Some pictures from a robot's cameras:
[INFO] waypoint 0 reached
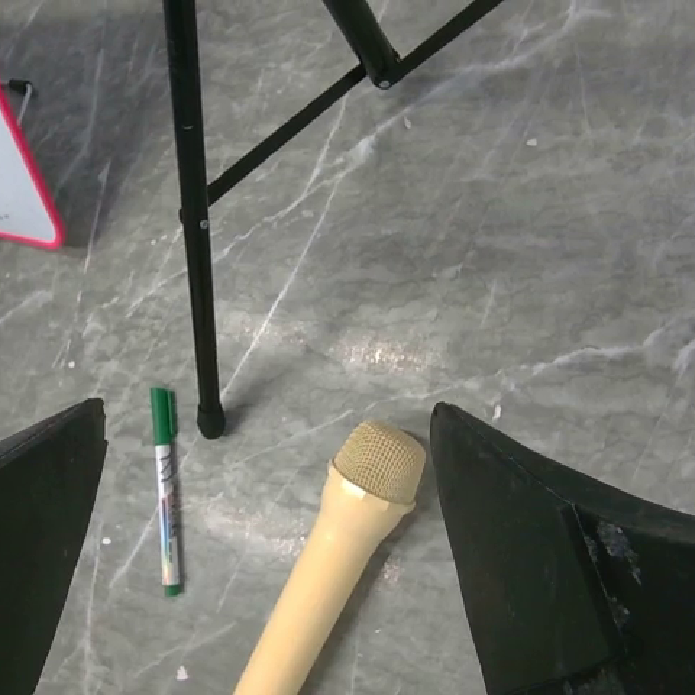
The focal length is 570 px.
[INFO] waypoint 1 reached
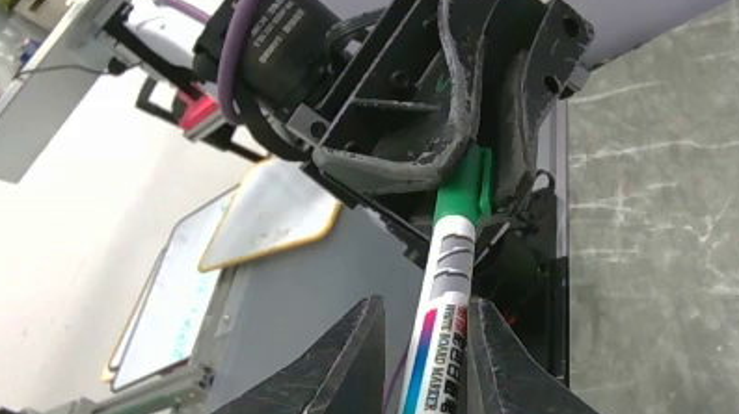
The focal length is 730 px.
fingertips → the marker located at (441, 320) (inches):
0.5
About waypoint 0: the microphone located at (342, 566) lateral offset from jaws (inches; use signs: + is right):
1.3
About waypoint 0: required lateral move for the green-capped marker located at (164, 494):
left
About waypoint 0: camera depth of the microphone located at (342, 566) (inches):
11.6
